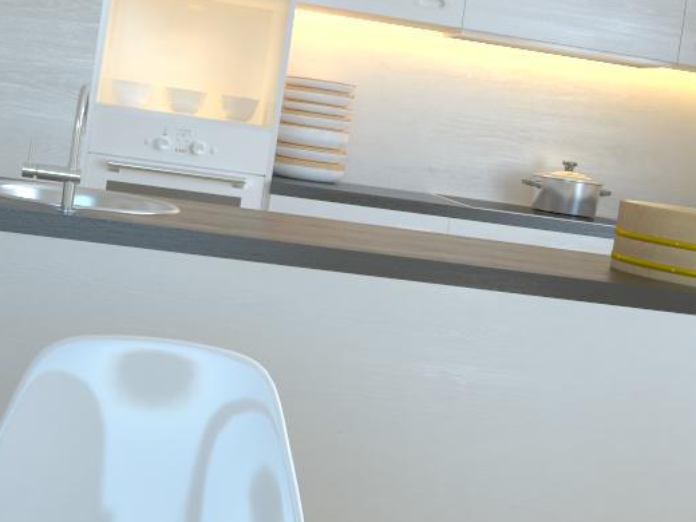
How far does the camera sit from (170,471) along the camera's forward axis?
4.22ft

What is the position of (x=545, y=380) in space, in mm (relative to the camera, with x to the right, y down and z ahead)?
(347, 209, 2109)

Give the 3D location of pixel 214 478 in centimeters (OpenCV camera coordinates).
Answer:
(-14, 23, 129)

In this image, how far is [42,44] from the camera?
3607mm

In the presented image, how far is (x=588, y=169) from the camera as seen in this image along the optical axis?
15.0 feet

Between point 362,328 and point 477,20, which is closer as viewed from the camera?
point 362,328

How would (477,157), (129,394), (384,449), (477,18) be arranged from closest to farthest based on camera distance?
(129,394), (384,449), (477,18), (477,157)

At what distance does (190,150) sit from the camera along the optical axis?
3.75 m

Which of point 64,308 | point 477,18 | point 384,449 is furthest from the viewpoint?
point 477,18

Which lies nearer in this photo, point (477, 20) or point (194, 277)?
point (194, 277)

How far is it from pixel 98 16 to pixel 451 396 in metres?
2.07

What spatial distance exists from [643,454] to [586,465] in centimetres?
11

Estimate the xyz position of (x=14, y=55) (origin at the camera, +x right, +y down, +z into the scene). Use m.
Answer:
(-1.03, -0.63, 3.60)

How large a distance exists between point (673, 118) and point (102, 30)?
2.27 metres

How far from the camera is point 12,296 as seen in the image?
6.35 feet

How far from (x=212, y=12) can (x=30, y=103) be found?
893mm

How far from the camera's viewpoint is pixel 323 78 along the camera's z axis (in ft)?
14.3

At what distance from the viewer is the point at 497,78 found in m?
4.47

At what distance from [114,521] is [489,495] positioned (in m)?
0.99

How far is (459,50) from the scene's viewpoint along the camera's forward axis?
14.5 feet

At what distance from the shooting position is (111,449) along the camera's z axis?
1.28 metres

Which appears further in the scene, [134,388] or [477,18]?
[477,18]

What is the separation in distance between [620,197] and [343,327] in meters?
2.82
